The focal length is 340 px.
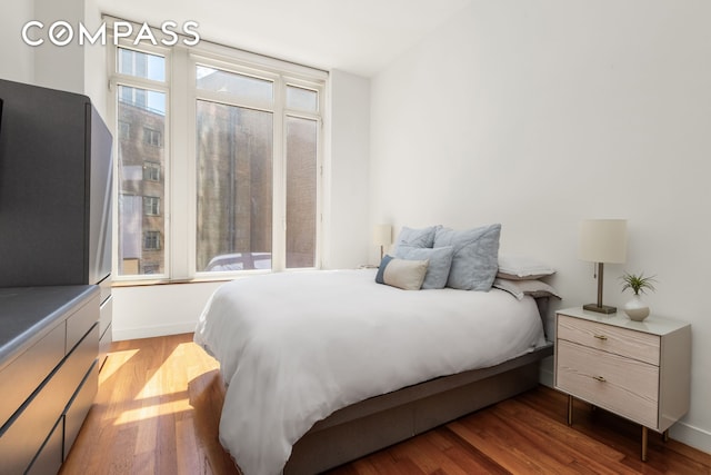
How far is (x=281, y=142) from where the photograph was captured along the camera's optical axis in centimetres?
416

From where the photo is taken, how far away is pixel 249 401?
128 cm

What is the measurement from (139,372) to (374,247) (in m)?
2.76

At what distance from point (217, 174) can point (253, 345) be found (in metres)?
2.95

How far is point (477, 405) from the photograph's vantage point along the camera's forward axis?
2.00 metres

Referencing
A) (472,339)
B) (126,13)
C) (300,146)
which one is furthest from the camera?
(300,146)

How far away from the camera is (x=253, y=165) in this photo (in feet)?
13.2

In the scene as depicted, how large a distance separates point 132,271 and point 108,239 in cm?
138

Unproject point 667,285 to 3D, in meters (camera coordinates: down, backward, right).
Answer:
(0.26, -1.84, 1.70)

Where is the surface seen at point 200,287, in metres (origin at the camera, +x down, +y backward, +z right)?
(0.53, -3.57, -1.64)

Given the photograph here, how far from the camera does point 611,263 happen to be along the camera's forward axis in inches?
75.5

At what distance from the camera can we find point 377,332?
1.51 meters

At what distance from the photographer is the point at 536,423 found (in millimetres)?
1897

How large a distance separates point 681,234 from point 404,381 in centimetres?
166

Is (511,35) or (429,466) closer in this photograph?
(429,466)

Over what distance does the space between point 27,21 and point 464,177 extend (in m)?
3.53

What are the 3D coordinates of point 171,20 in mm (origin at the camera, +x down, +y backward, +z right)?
(-2113, -3293, -1793)

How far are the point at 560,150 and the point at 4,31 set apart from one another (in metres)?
3.64

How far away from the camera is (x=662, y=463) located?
5.19ft

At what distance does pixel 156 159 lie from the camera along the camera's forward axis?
3539mm

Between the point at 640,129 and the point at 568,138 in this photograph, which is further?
the point at 568,138

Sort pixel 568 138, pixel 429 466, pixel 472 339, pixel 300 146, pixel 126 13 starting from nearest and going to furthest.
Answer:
pixel 429 466 < pixel 472 339 < pixel 568 138 < pixel 126 13 < pixel 300 146

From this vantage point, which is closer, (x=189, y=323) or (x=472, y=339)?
(x=472, y=339)
